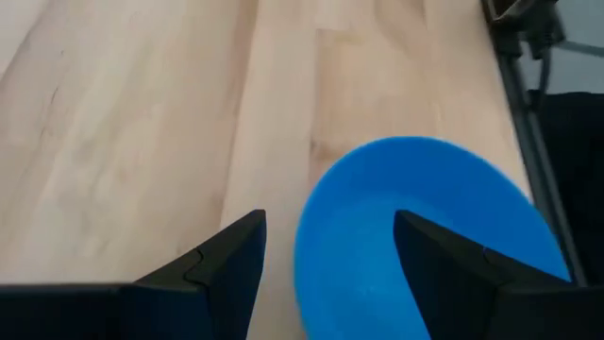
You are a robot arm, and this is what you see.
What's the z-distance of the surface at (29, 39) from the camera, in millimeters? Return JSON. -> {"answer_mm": 196}
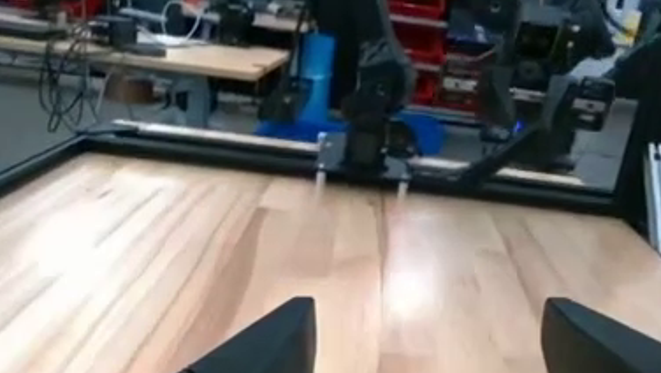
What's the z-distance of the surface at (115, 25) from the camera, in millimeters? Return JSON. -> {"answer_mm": 2240}
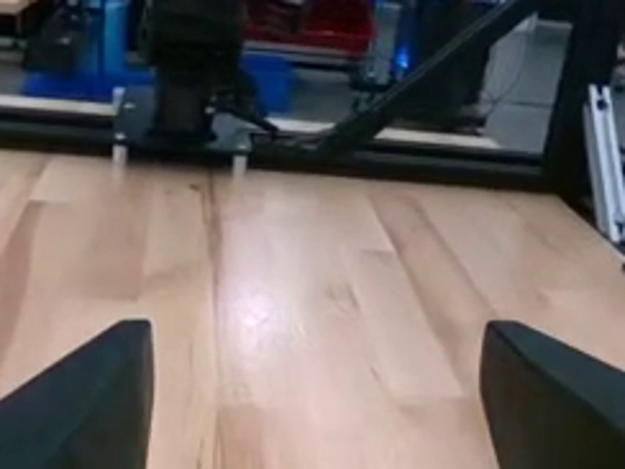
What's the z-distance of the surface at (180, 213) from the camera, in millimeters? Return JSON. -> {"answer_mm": 641}
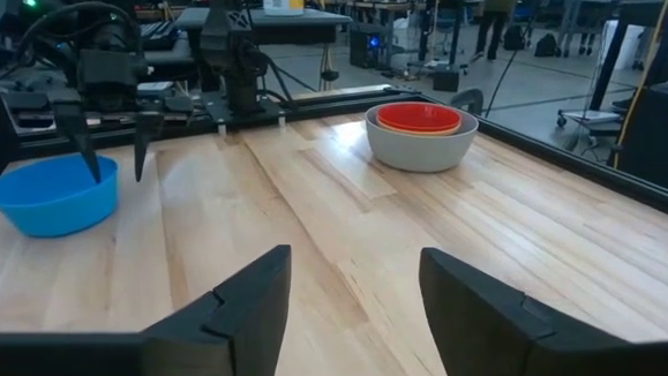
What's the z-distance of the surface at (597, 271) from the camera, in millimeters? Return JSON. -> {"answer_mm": 349}
